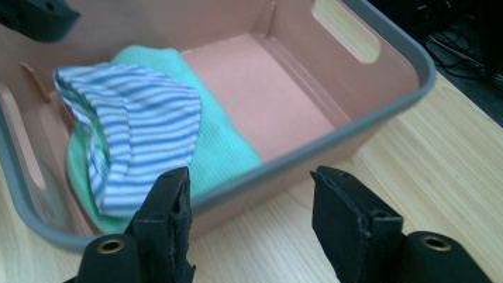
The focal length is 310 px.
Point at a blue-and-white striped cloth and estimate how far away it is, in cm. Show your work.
Pixel: (134, 107)
Endpoints: (89, 144), (199, 106)
Size in pixels = √((199 - 89)² + (144 - 106)²) = 116 px
Real size ≈ 8.6 cm
Distance from the camera = focal length · real size / size in pixels = 310 · 8.6 / 116 = 23.0 cm
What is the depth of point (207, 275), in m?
0.21
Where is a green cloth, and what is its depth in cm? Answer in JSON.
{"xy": [226, 156], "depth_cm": 22.7}
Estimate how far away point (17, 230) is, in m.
0.21
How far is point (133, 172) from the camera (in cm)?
21.2
